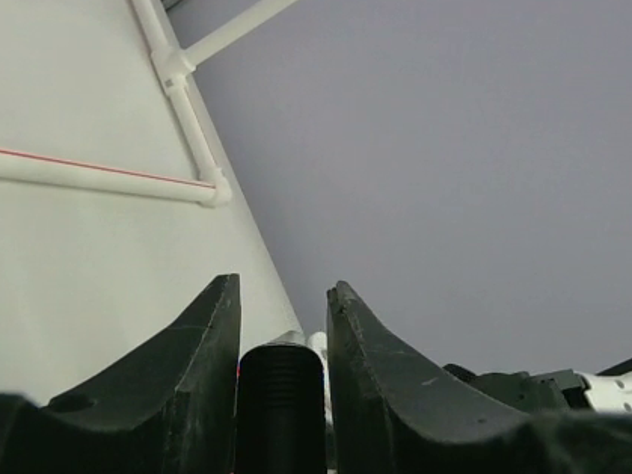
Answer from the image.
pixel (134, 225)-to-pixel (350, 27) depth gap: 29.9 cm
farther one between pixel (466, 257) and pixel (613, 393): pixel (466, 257)
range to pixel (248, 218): 86.2 cm
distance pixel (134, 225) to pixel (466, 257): 45.8 cm
